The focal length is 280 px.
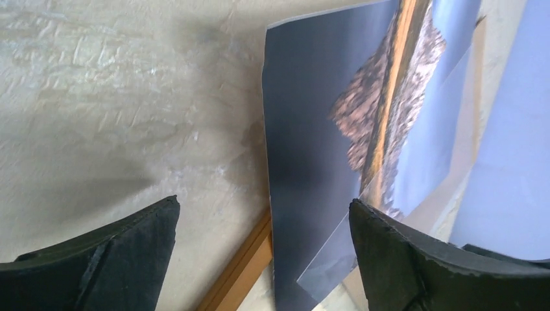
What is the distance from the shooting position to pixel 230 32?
163 millimetres

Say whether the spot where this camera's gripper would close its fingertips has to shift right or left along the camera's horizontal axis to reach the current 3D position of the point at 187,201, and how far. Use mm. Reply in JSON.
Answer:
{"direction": "left", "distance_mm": 51}

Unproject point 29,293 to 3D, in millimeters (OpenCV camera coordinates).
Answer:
(-52, 28, 58)

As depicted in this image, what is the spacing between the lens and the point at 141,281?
105 mm

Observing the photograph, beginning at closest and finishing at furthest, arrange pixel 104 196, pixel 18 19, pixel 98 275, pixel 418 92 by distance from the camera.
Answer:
pixel 98 275
pixel 18 19
pixel 104 196
pixel 418 92

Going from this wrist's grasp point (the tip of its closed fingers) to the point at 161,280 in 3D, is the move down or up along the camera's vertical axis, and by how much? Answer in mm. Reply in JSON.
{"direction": "down", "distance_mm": 31}

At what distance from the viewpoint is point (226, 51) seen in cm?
16.5

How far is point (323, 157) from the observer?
0.222 meters

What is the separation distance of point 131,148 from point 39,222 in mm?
53

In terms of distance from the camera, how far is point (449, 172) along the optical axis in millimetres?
497

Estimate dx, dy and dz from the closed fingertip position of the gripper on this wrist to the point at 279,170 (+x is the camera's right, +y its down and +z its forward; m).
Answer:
(0.008, -0.016, 0.037)

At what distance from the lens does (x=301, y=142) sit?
0.629ft

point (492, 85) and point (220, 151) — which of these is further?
point (492, 85)

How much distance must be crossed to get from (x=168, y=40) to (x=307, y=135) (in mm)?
102

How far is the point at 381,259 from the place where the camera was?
10.1 cm

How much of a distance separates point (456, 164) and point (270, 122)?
48.4 cm

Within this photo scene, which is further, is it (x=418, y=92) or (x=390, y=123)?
(x=418, y=92)

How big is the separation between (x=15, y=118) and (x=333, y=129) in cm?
18.1

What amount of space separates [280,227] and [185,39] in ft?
0.471

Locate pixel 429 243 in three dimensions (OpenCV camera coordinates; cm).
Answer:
(4.8, 2.7, 8.8)

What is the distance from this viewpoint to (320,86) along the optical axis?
0.181 metres

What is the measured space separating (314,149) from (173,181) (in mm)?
101

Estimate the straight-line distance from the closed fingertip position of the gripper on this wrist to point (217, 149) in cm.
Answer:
5.4

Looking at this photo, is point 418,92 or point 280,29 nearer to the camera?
point 280,29

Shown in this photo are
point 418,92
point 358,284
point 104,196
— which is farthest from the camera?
point 358,284

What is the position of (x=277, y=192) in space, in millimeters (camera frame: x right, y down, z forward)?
(-1, 24, 193)

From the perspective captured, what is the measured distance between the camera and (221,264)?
0.211 m
